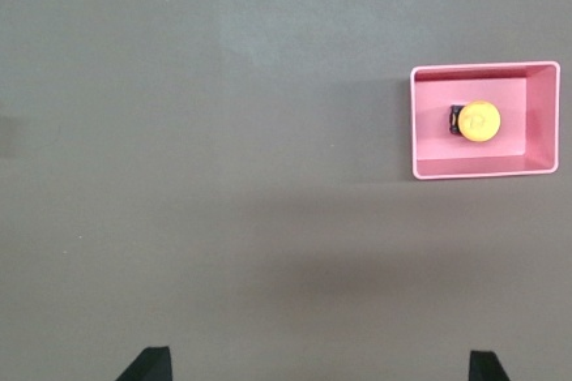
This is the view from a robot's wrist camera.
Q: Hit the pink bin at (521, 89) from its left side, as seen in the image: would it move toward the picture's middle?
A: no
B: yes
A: A
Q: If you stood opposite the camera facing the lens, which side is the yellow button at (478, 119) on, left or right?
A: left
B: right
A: A
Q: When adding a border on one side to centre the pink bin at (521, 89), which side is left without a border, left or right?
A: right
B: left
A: B
